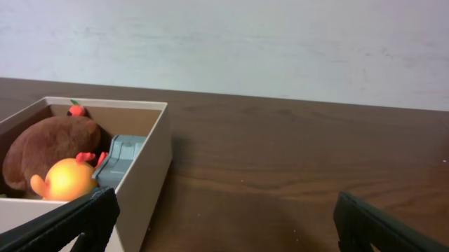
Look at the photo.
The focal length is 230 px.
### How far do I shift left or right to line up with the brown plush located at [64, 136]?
193 millimeters left, more or less.

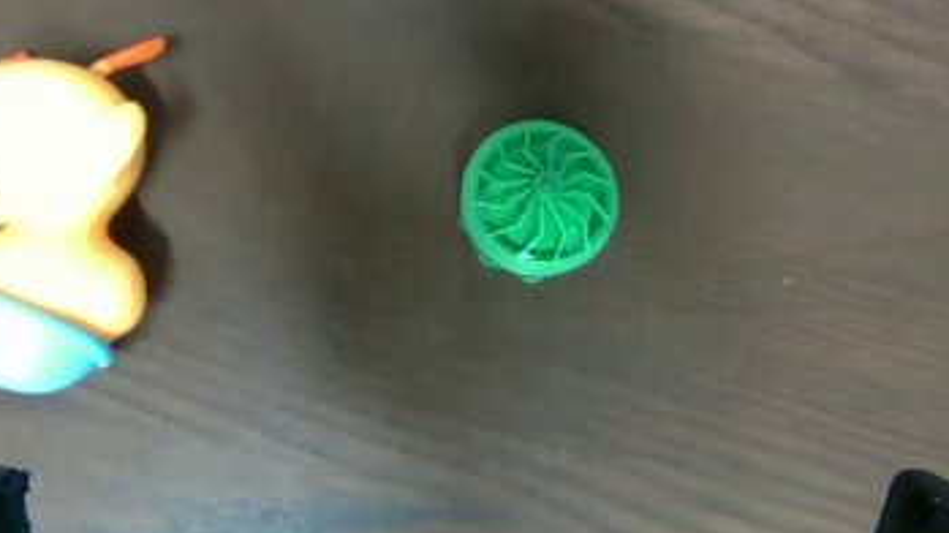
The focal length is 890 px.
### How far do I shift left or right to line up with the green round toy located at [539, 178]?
32 millimeters right, more or less.

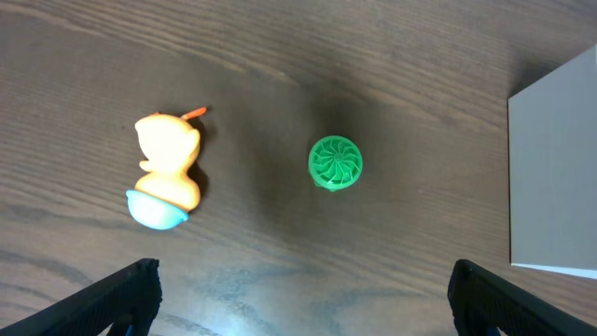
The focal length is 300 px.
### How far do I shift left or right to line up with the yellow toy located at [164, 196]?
113 millimeters left, more or less.

